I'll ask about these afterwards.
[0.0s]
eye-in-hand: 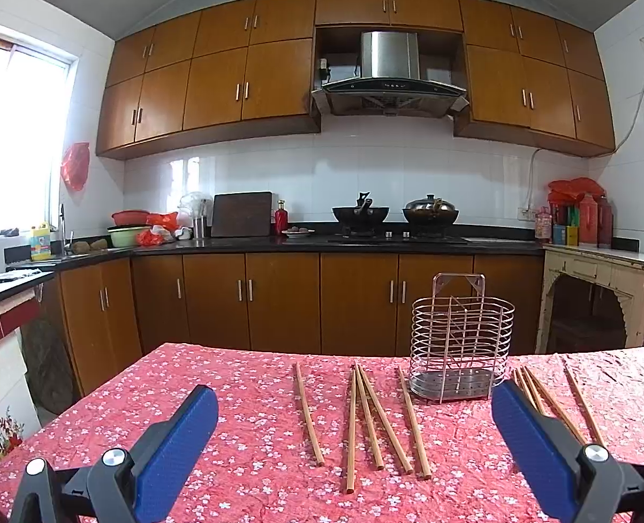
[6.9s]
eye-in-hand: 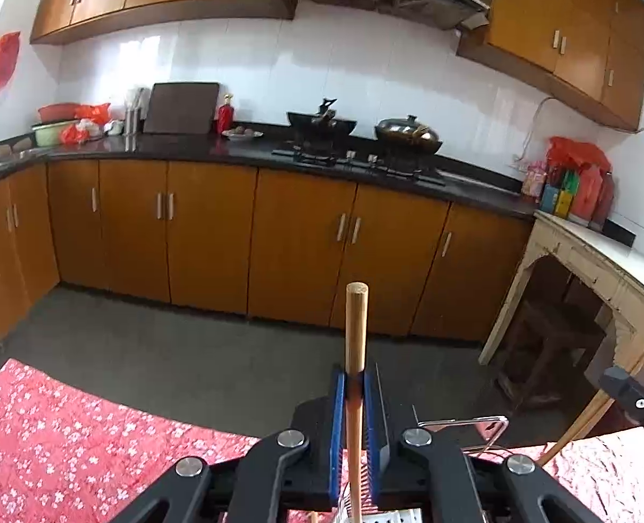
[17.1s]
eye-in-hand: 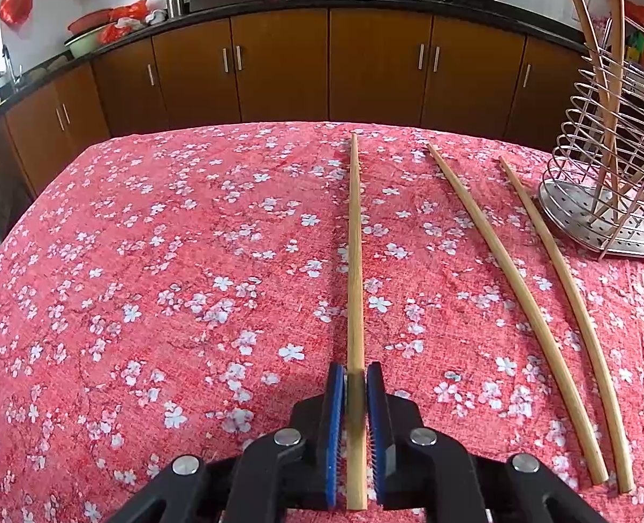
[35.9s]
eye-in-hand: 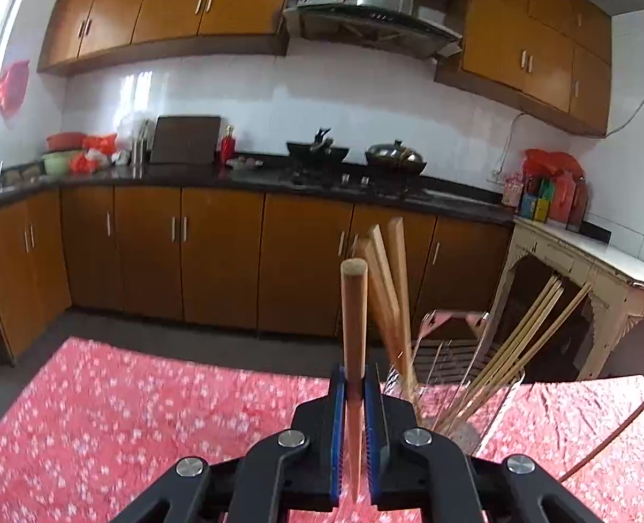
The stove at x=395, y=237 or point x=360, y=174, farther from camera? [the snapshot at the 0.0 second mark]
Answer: Point x=360, y=174.
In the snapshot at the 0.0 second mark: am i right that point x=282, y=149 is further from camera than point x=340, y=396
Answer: Yep.
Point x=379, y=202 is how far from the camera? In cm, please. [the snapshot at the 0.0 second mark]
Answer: Roughly 207 centimetres.
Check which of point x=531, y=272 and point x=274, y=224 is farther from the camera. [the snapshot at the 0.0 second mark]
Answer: Point x=274, y=224.
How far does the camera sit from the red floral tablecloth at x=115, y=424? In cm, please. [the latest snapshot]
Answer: Roughly 30 centimetres.
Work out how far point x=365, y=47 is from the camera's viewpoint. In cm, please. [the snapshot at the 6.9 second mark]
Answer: Roughly 145 centimetres.
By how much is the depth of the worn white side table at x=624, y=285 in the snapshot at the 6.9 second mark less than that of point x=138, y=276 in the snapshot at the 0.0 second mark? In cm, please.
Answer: 109 centimetres.
